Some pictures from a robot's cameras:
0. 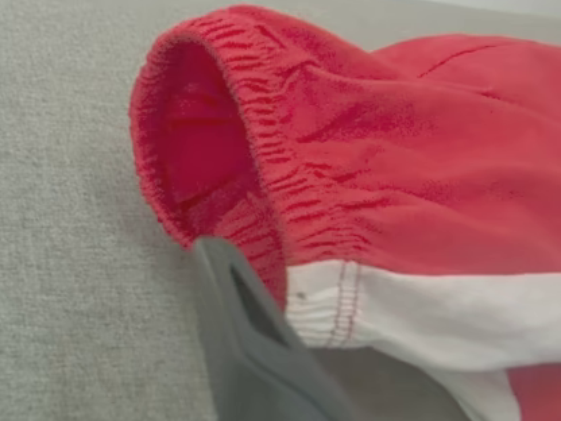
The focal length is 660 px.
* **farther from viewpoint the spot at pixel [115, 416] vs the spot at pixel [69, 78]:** spot at pixel [69, 78]
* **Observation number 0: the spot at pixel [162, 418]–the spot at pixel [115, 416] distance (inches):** 0.5
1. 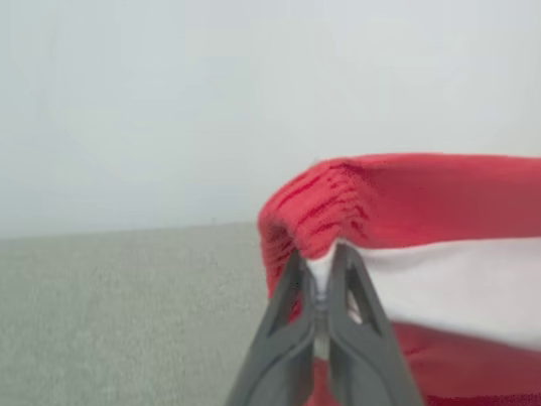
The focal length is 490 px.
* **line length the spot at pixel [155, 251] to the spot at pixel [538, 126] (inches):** 23.5
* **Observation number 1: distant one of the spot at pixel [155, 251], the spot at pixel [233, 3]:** spot at pixel [233, 3]
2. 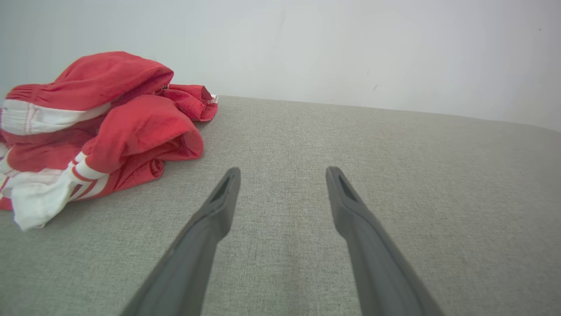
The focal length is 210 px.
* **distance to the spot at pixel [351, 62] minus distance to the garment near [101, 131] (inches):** 16.1
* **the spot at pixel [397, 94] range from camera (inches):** 24.1
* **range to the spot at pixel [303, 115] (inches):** 14.5
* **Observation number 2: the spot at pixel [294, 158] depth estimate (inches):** 10.3
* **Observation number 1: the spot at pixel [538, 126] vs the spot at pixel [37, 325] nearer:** spot at pixel [37, 325]
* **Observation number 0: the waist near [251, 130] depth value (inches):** 6.6
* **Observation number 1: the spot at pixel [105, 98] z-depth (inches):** 21.9
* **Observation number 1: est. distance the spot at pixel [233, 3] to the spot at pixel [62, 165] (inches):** 10.2
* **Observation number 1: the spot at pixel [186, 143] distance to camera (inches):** 23.4
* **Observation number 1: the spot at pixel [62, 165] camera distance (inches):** 22.4
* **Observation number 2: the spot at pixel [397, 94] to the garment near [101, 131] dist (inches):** 27.0
